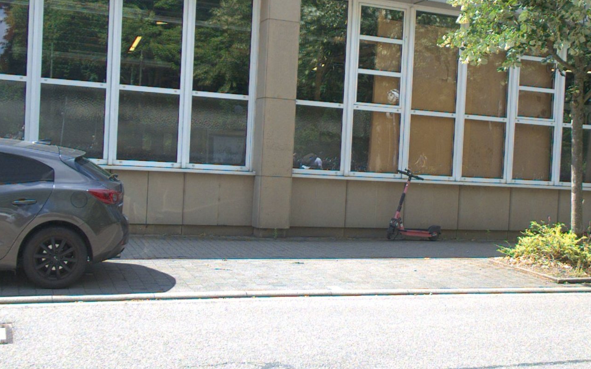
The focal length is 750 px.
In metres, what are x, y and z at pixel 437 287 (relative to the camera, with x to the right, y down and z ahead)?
(1.80, 1.24, 9.42)

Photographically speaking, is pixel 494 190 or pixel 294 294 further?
pixel 494 190

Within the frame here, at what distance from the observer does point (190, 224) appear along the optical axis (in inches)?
488

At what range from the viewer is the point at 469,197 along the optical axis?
14229mm

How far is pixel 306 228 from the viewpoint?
43.1 feet

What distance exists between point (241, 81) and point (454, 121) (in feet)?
43.8

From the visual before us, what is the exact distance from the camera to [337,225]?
43.7 ft

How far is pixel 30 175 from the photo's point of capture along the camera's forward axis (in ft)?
25.9

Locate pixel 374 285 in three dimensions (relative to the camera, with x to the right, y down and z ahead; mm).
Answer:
(985, 1201, 9320)

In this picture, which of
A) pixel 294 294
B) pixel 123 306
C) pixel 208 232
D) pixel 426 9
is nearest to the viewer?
pixel 123 306

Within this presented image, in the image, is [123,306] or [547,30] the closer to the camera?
[123,306]

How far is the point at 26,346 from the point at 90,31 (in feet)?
83.5

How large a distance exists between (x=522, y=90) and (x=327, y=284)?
750 centimetres

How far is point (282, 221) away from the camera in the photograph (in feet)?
41.3

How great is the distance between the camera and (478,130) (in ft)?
47.5

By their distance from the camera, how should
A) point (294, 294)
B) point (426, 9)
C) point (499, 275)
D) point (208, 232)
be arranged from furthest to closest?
point (426, 9)
point (208, 232)
point (499, 275)
point (294, 294)

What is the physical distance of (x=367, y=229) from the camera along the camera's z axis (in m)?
13.5

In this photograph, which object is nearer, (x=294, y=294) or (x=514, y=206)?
(x=294, y=294)

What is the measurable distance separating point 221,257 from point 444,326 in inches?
165

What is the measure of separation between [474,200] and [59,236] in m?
8.69

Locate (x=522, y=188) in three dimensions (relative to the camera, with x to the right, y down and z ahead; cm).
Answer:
(445, 7, 1456)

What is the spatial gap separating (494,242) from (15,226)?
9.32m

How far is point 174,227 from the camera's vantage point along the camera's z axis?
12.3m
